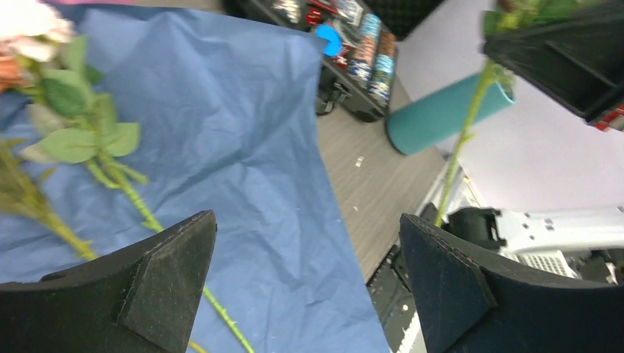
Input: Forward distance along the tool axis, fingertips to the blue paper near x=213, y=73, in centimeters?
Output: about 24.1 centimeters
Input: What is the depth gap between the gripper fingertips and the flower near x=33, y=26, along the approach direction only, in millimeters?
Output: about 185 millimeters
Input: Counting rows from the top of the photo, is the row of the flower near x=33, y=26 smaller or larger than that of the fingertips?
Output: smaller
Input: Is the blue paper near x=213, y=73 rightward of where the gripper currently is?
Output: no
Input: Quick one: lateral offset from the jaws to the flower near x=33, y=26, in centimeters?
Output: left 22.9 centimeters
